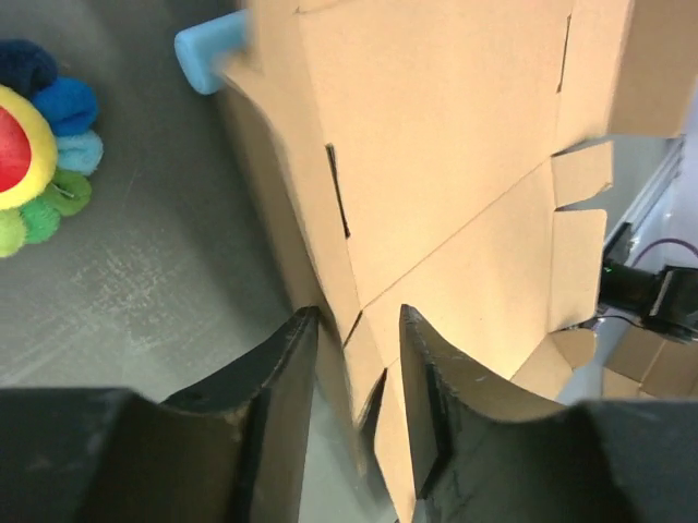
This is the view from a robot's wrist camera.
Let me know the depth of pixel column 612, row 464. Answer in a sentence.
Seen from the camera, pixel column 612, row 464 lies at a depth of 0.031 m.
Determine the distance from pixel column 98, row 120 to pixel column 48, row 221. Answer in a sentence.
The vector from pixel column 98, row 120 to pixel column 48, row 221 has a length of 0.042 m.
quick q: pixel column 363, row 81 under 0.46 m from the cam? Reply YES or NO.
YES
